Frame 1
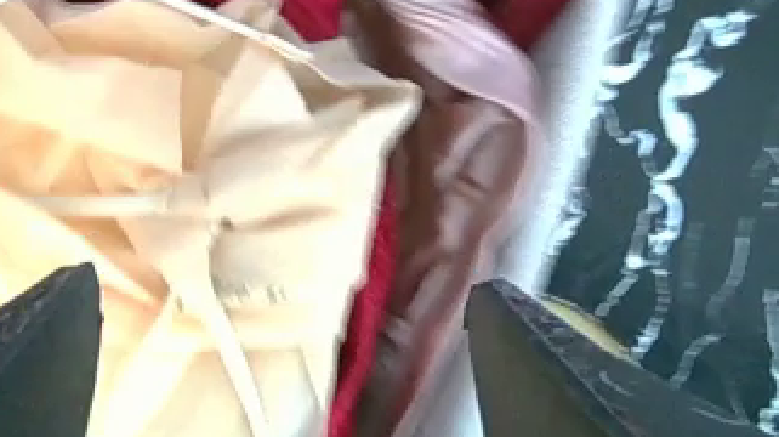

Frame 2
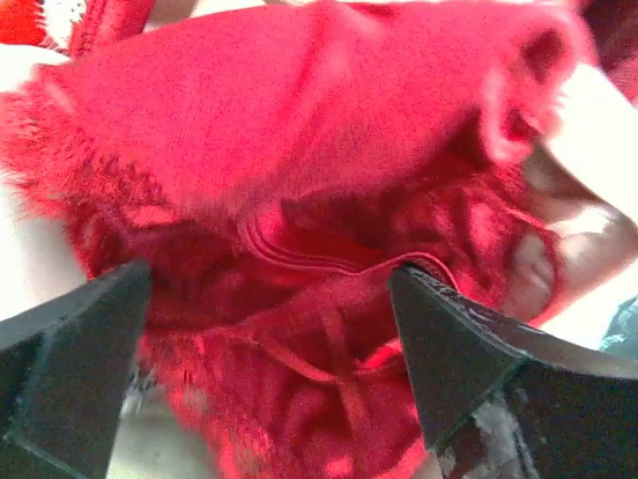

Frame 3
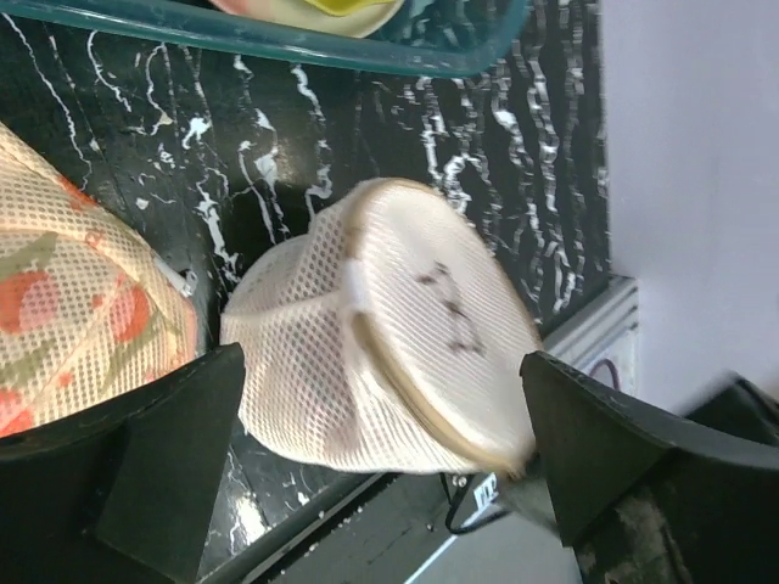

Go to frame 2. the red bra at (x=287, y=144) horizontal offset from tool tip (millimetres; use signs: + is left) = -4
